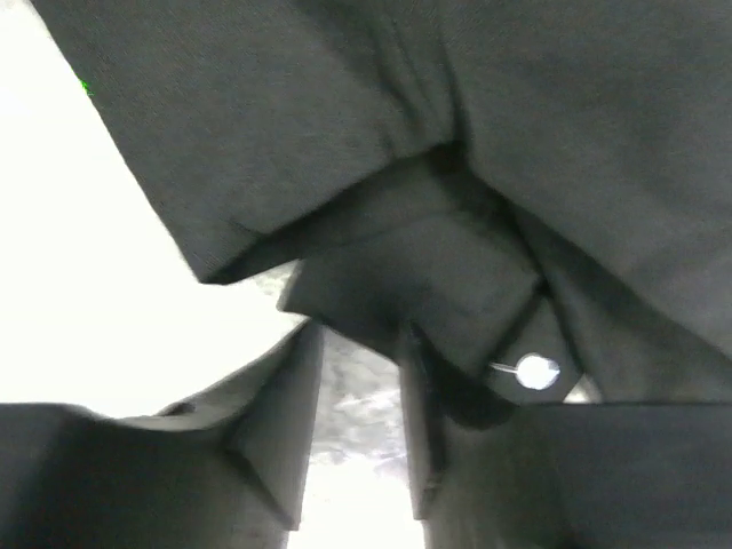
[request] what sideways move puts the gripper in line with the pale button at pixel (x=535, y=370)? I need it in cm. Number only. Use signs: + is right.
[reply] 6.4
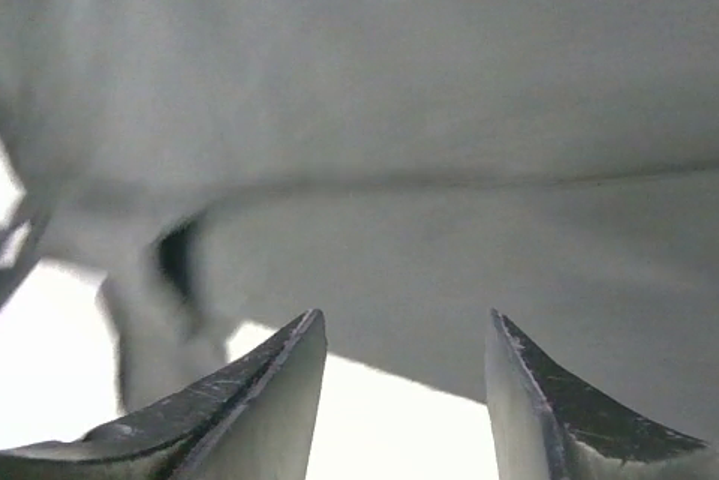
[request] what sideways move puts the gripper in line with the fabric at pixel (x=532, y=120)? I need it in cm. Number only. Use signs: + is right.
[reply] 4.0
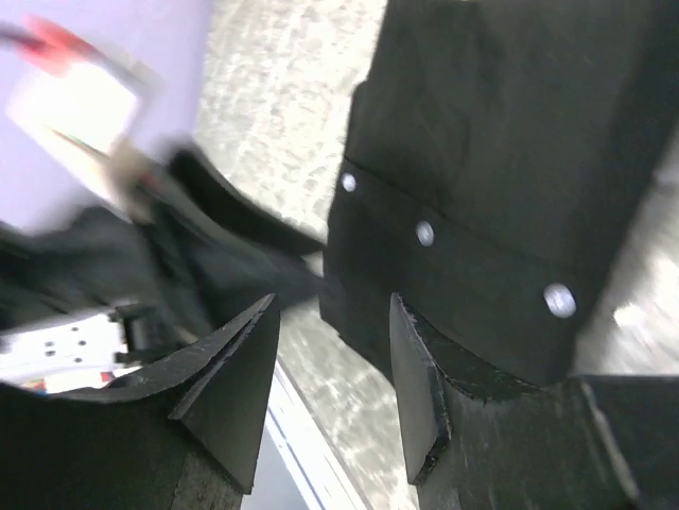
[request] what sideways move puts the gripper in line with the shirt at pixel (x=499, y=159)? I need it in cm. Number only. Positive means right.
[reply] 9.0
